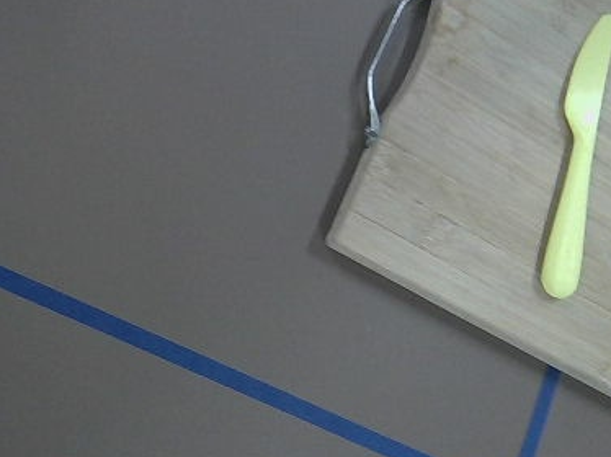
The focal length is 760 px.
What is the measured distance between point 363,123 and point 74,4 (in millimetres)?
170

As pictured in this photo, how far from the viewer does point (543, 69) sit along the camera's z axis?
1.523 ft

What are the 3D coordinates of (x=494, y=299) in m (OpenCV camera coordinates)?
(0.106, 0.040, 0.439)

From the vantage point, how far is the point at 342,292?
426 mm

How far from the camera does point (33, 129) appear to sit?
38.0 centimetres

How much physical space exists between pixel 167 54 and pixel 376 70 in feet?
0.393

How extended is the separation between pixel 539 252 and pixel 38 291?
280 millimetres

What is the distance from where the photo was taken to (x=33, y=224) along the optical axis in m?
0.375

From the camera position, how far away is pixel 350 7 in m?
0.445

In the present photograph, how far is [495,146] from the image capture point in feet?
1.472

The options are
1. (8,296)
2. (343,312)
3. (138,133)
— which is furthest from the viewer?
(343,312)

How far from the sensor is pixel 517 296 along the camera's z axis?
44.3 centimetres

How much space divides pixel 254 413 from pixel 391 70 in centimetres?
20.9

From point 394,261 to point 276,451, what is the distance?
0.397 ft

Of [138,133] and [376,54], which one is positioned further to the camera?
[376,54]

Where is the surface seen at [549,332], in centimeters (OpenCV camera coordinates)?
(13.9, 6.0, 44.8)

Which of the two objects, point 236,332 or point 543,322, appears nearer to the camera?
point 236,332

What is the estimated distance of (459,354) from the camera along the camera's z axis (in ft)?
1.461

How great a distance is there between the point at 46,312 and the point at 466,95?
0.261 m

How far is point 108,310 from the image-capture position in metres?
0.383

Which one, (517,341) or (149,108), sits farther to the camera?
(517,341)

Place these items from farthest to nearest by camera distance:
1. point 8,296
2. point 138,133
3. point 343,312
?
1. point 343,312
2. point 138,133
3. point 8,296

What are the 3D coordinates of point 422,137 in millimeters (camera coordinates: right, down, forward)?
(64, -50, 434)
